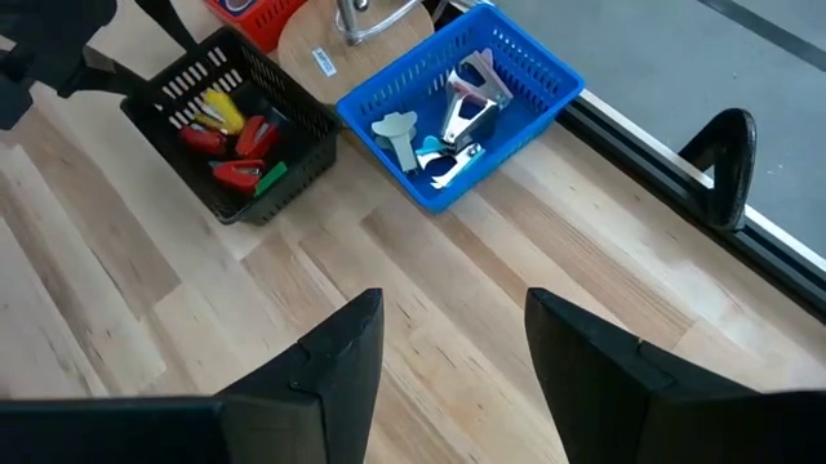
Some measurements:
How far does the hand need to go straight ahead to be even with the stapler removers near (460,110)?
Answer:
26.4 cm.
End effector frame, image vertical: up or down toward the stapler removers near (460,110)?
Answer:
Up.
